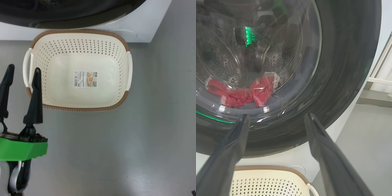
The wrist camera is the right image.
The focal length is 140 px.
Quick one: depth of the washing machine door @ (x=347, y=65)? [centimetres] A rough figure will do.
27 cm
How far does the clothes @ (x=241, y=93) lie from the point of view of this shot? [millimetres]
358 mm
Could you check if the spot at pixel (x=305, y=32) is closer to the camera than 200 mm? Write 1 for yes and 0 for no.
0
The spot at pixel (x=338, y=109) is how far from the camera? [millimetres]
316 mm
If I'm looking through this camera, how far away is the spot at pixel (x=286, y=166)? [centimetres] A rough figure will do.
45 cm
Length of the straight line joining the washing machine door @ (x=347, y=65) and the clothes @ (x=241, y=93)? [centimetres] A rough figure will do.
25 cm
